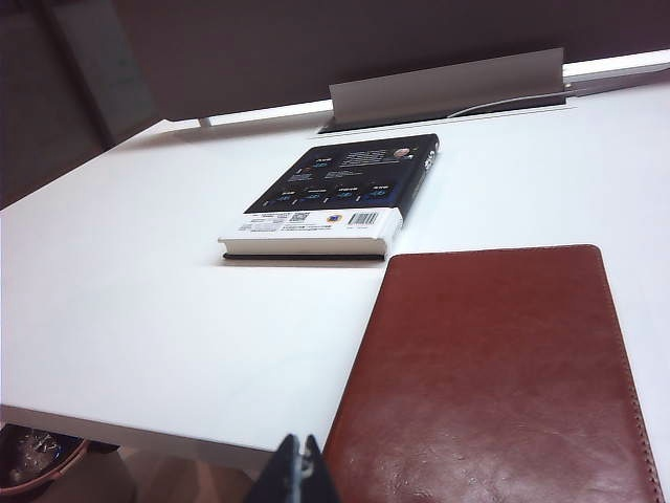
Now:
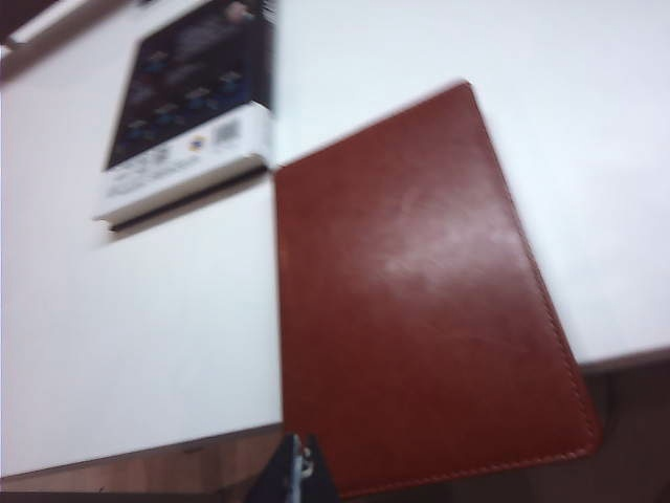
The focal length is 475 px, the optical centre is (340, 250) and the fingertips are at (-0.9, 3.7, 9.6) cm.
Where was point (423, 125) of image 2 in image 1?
[545, 262]
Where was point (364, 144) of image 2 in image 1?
[485, 259]
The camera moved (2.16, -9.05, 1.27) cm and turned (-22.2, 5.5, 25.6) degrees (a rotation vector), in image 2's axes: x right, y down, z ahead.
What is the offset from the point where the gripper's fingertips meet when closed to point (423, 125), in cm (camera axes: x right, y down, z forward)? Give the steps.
In image 1: (545, 262)
Lens distortion: small
Corrected for the turn = (545, 262) rotated by (22.2, -5.5, -25.6) degrees = (454, -10)
Shift in y = -10 - 125 = -135 px
Pixels from centre = -10 - 250 = -260 px
Depth = (focal length · move down - pixels from centre · move ahead) / shift = (475 · (-9.05) - (-260) · 1.27) / (-135) = (-4298.75 - (-330.2)) / (-135) = -3968.55 / (-135) = 29.4 cm
Right of the camera = (x - centre x) · depth / focal length = (423 - 340) · 29.4 / 475 = 5.1 cm
Down from the camera = (y - centre y) · depth / focal length = (125 - 250) · 29.4 / 475 = -7.7 cm
From the fingertips = (right, down, depth) - fingertips = (5.1, -7.7, 29.4) - (-0.9, 3.7, 9.6) = (6.0, -11.4, 19.8) cm
Would closing now pinch that exact spot? no
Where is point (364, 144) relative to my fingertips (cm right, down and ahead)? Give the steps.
In image 1: (485, 259)
Lens distortion: small
Corrected for the turn = (485, 259) rotated by (22.2, -5.5, -25.6) degrees = (395, 15)
Shift in y = 15 - 144 = -129 px
Pixels from centre = 15 - 250 = -235 px
Depth = (focal length · move down - pixels from centre · move ahead) / shift = (475 · (-9.05) - (-235) · 1.27) / (-129) = (-4298.75 - (-298.45)) / (-129) = -4000.3 / (-129) = 31.0 cm
Right of the camera = (x - centre x) · depth / focal length = (364 - 340) · 31.0 / 475 = 1.6 cm
Down from the camera = (y - centre y) · depth / focal length = (144 - 250) · 31.0 / 475 = -6.9 cm
From the fingertips = (right, down, depth) - fingertips = (1.6, -6.9, 31.0) - (-0.9, 3.7, 9.6) = (2.5, -10.6, 21.4) cm
Would closing now pinch that exact spot? no
